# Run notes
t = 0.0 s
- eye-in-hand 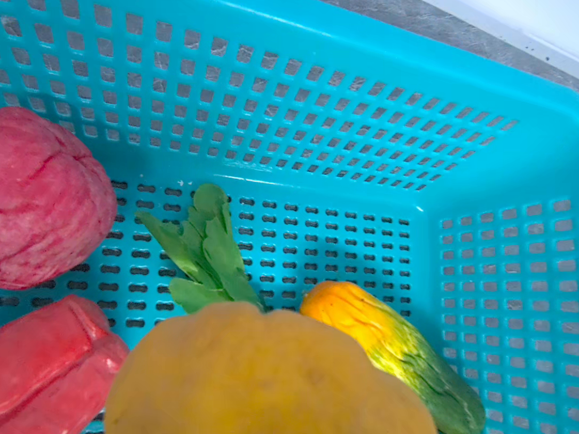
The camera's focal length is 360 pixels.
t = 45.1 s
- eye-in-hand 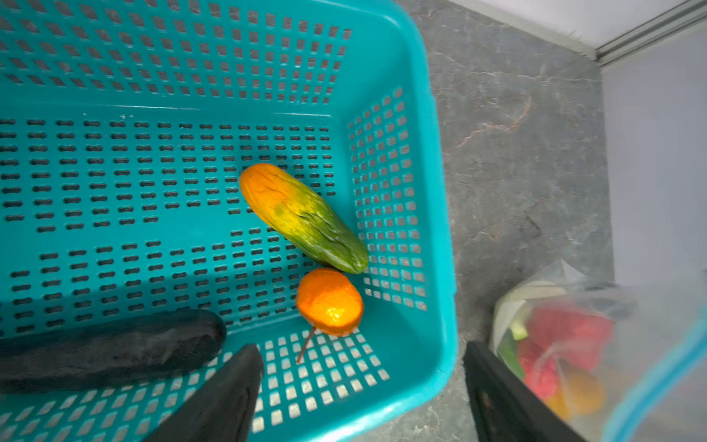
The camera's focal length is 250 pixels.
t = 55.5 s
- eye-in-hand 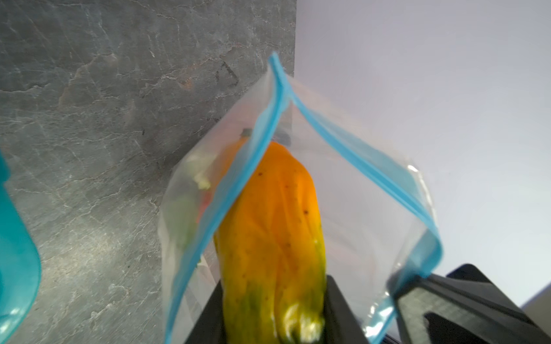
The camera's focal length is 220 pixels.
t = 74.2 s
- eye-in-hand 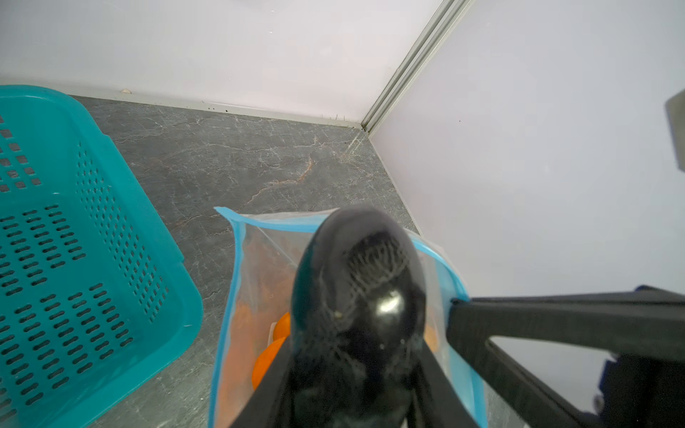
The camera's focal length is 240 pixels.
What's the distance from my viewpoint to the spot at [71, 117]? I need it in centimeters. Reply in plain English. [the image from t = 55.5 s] Judging by eye, the spot at [71, 117] is 17.4 cm from the camera.
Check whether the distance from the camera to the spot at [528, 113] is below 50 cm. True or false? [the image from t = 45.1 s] True
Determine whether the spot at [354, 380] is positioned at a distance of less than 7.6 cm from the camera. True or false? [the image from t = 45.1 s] False
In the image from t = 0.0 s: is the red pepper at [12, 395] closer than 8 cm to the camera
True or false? False
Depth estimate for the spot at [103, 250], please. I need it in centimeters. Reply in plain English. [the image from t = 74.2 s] The spot at [103, 250] sits 26.0 cm from the camera.
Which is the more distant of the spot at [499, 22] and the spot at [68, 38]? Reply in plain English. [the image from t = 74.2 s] Ranking the spot at [499, 22] and the spot at [68, 38] by depth, the farther comes out as the spot at [499, 22].
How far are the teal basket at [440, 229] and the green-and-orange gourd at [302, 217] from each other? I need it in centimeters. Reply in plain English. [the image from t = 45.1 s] A straight line from the teal basket at [440, 229] to the green-and-orange gourd at [302, 217] would be 10.8 cm long.
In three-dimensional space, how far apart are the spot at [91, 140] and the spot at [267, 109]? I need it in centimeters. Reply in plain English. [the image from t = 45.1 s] Between the spot at [91, 140] and the spot at [267, 109], the distance is 13.3 cm.
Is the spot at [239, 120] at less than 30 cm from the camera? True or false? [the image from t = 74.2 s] False
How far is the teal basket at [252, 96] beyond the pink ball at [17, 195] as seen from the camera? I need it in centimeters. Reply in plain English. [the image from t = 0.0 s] The depth gap between the pink ball at [17, 195] and the farther teal basket at [252, 96] is 4.4 cm.
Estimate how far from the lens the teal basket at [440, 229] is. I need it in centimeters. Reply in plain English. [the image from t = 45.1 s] The photo places the teal basket at [440, 229] at a depth of 18.3 cm.
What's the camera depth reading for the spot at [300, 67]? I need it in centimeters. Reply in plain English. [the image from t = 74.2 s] From where the picture was taken, the spot at [300, 67] is about 49.6 cm away.
